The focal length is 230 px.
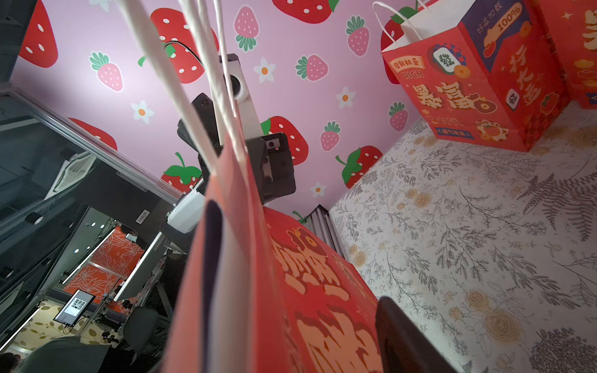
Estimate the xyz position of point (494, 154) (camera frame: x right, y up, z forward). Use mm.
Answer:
(402, 61, 458)

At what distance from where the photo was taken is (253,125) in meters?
0.256

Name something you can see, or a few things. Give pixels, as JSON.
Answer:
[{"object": "lit monitor", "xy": [74, 305]}]

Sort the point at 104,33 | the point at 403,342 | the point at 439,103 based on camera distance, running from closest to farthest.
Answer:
the point at 403,342 < the point at 439,103 < the point at 104,33

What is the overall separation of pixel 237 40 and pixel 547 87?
2.226 feet

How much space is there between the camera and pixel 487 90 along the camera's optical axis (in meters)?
0.367

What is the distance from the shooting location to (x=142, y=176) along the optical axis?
74.7 cm

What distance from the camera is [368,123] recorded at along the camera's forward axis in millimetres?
757

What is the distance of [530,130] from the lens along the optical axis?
401 millimetres

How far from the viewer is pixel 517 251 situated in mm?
346

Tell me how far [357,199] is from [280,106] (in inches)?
14.43

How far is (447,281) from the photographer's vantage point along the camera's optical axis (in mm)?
397

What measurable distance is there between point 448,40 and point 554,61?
0.197 metres

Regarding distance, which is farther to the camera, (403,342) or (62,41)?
(62,41)

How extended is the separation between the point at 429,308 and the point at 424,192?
0.245 meters

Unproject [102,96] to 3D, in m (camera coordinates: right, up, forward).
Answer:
(-0.568, 0.243, 0.654)

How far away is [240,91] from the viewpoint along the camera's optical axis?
0.736 feet

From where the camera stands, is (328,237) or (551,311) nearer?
(551,311)
